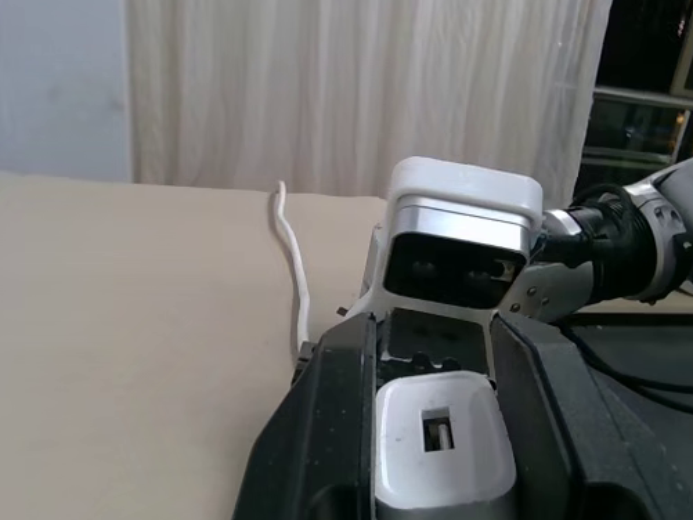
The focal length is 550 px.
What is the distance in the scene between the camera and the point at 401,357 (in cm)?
17.7

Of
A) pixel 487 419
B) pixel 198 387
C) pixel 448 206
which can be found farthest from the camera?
pixel 198 387

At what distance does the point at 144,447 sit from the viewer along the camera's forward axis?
0.772 feet

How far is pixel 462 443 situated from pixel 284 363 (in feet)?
0.786

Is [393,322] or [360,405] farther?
[393,322]

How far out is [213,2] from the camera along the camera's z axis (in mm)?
1423

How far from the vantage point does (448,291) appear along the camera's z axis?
173mm

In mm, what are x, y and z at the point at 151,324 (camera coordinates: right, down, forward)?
(-121, 41, 345)

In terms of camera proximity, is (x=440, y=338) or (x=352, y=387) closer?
(x=352, y=387)

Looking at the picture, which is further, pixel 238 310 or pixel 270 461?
pixel 238 310

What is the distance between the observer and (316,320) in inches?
14.61

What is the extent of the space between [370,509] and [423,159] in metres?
0.119

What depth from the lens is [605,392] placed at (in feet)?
0.227

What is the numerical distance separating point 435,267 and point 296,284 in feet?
0.892

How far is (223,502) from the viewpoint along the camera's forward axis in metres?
0.207

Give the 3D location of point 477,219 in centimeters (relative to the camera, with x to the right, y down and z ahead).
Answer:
(3.7, -1.1, 15.1)

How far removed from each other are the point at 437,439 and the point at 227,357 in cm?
24.7

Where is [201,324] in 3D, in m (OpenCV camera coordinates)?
(-0.092, 0.041, 0.350)

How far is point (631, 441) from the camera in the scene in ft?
0.200

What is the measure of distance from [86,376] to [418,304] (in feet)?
0.627

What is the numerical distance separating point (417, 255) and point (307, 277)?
0.946 feet

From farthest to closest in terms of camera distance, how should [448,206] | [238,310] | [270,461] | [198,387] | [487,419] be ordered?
1. [238,310]
2. [198,387]
3. [448,206]
4. [487,419]
5. [270,461]

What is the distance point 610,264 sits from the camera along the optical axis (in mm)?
283
